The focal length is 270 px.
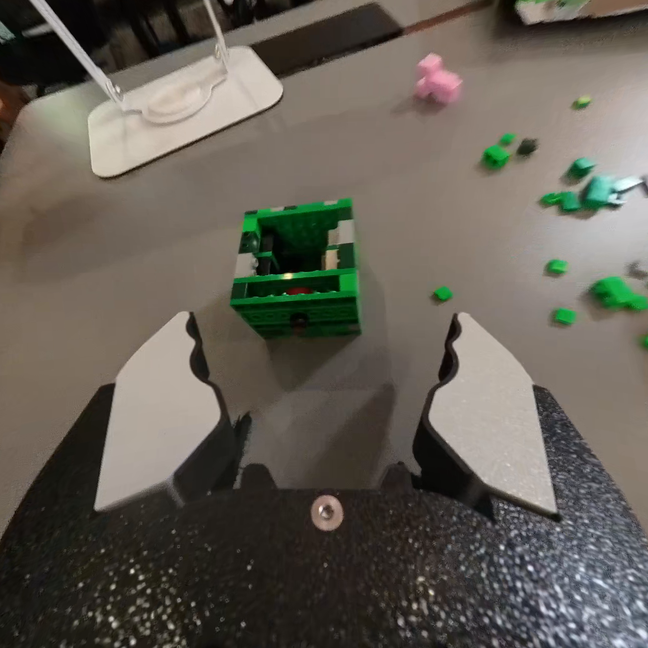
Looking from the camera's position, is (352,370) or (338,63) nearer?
(352,370)

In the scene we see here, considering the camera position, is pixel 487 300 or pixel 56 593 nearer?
pixel 56 593

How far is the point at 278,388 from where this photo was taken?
0.540 feet

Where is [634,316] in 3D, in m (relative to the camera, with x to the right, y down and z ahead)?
(0.171, -0.004, 0.150)

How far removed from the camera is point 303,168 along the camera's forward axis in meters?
0.25

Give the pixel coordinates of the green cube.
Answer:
(296, 270)

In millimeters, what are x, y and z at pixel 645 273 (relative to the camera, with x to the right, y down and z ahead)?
(185, -29, 157)

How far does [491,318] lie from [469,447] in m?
0.12

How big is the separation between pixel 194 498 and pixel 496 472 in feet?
0.23

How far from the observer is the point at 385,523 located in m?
0.05

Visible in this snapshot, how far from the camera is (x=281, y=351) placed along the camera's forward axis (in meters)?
0.17

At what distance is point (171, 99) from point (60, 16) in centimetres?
181.2

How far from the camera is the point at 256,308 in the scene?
0.468ft

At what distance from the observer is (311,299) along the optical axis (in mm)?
132

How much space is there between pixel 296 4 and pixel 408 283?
1.92 metres

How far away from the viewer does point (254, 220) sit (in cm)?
16.0

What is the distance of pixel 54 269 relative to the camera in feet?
0.79

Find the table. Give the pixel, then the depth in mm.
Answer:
(175, 228), 239 mm

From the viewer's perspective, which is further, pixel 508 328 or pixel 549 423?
pixel 508 328
